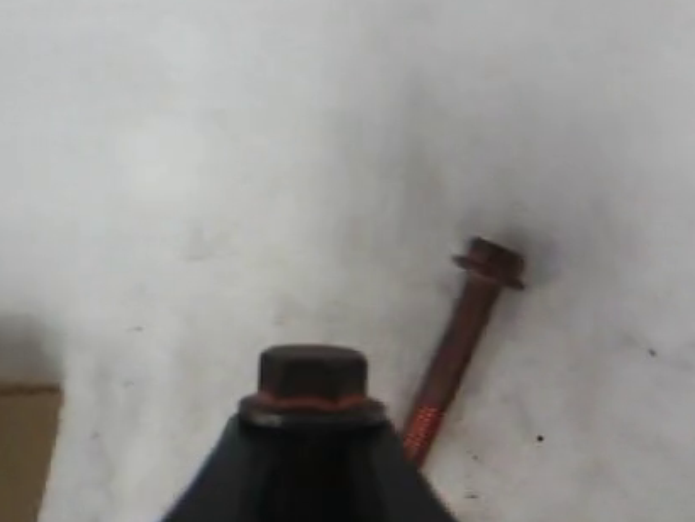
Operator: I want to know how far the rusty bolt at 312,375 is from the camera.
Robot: It's 108 millimetres away.
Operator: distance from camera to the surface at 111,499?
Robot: It's roughly 242 millimetres from the lens.
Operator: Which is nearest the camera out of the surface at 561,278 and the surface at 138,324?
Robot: Closer: the surface at 561,278
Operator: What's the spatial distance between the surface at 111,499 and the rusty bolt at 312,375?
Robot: About 158 millimetres.
